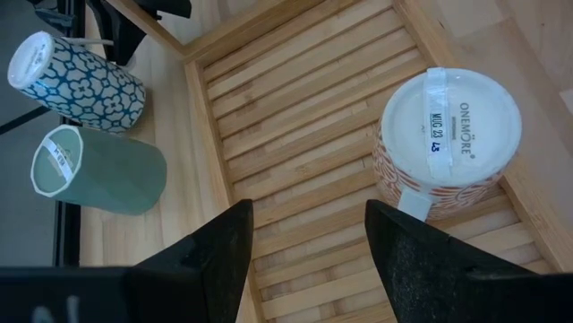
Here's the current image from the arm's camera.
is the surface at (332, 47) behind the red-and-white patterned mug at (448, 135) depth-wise Yep
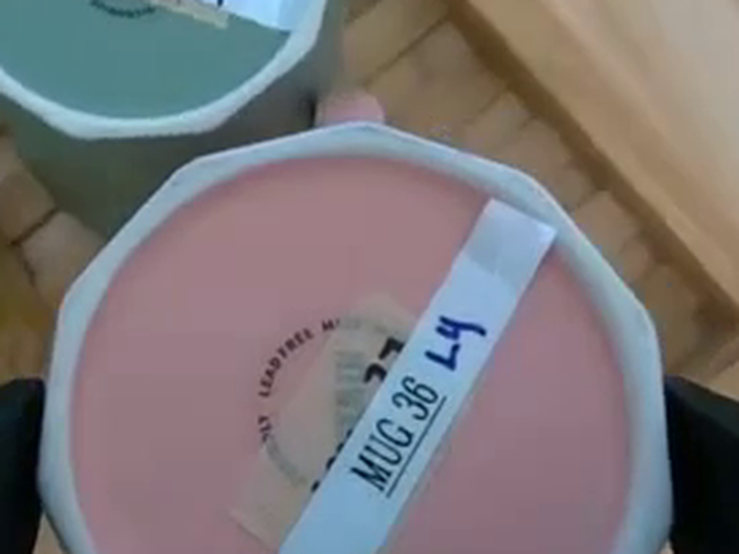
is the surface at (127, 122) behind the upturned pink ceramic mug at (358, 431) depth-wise Yep
